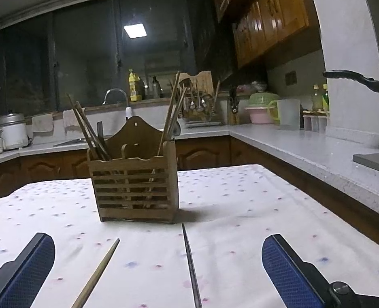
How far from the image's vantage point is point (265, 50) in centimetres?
139.1

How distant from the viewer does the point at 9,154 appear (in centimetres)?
135.1

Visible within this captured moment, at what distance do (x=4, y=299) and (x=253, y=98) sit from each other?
1942 mm

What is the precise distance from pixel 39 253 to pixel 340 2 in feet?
3.363

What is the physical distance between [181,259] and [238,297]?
0.342 feet

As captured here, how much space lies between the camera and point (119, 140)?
0.467 m

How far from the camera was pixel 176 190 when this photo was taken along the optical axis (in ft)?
1.477

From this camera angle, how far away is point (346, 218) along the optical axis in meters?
0.374

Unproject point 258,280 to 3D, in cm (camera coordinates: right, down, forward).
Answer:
(8.0, 13.6, 24.2)

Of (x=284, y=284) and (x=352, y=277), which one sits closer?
(x=284, y=284)

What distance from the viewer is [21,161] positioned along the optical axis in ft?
4.728

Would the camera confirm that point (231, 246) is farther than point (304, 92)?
No

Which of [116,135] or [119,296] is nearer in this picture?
[119,296]

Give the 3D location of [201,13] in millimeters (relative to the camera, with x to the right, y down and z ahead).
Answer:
(144, -1305, 2067)

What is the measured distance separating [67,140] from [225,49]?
162.6 centimetres

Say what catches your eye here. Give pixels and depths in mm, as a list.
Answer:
- metal chopstick [193, 280]: 255 mm
- slatted wooden utensil holder [134, 186]: 412 mm
- wooden chopstick [83, 300]: 216 mm

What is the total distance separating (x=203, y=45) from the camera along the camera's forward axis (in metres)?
2.108

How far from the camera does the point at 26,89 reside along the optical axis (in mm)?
2062
